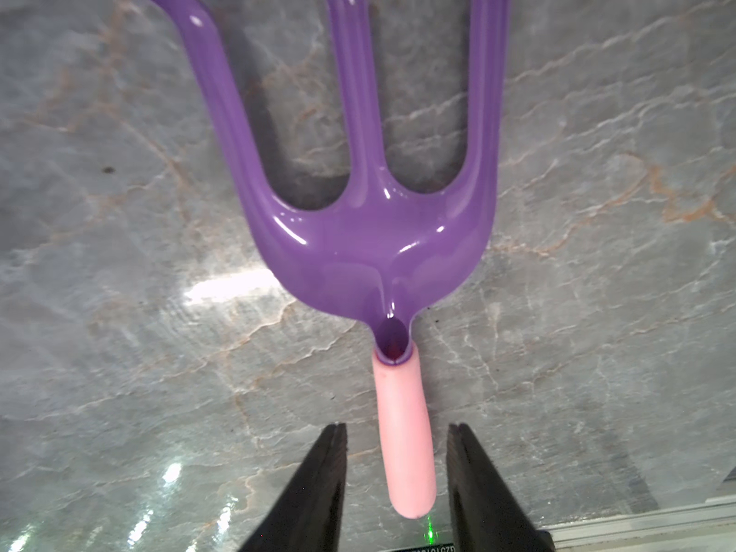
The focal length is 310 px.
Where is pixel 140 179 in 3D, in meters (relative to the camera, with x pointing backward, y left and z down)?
(-0.091, 0.063, -0.025)

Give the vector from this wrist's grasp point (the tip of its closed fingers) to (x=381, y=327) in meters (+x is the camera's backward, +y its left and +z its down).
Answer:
(-0.010, 0.004, -0.032)

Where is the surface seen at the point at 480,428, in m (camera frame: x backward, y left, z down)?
(-0.160, -0.060, 0.075)

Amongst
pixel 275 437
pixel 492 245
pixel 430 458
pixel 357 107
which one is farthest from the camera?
pixel 275 437

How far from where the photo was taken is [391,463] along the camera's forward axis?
5.09 inches

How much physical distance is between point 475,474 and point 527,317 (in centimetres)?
6.6

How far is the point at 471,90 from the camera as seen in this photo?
0.08m

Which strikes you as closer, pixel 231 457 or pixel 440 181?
pixel 440 181

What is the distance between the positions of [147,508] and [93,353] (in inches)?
5.19

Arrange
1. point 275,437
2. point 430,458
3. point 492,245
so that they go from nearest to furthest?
point 492,245
point 430,458
point 275,437

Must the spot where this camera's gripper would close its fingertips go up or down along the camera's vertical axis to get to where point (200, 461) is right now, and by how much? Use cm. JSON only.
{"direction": "down", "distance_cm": 4.3}

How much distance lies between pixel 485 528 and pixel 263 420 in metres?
0.12

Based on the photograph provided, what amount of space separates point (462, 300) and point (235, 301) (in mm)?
82

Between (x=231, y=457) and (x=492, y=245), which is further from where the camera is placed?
(x=231, y=457)

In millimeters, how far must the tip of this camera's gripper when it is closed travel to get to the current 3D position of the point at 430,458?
47

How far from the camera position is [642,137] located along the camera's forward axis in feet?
0.26

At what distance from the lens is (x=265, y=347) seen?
12.7 centimetres

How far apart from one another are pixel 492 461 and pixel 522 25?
195mm

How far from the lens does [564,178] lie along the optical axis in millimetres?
87

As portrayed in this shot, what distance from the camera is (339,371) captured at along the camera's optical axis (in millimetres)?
135

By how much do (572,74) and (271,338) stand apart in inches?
4.90

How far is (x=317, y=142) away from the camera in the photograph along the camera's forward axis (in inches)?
3.33

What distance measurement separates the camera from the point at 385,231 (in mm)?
91

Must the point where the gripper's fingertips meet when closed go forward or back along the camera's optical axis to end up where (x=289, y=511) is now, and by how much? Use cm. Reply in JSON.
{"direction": "back", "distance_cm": 3.2}

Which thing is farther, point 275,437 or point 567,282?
point 275,437

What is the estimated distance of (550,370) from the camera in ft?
0.44

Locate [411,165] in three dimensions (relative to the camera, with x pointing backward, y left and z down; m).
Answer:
(-0.087, -0.013, -0.029)
